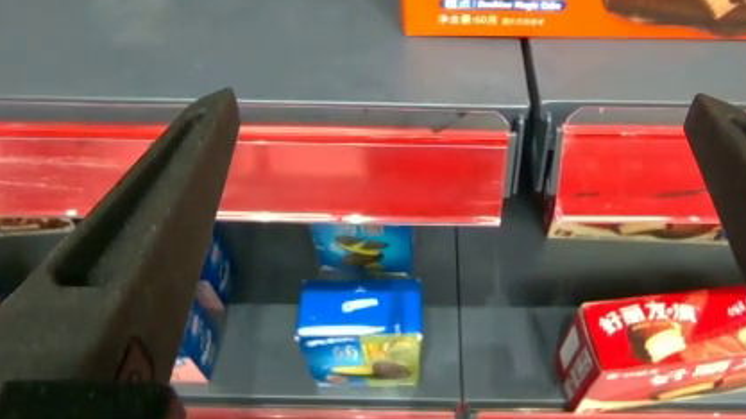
the blue pack @ (362, 316)_width: 9.9 centimeters
3D dist the blue pack @ (362, 316) to the red box @ (655, 346): 24.0 centimeters
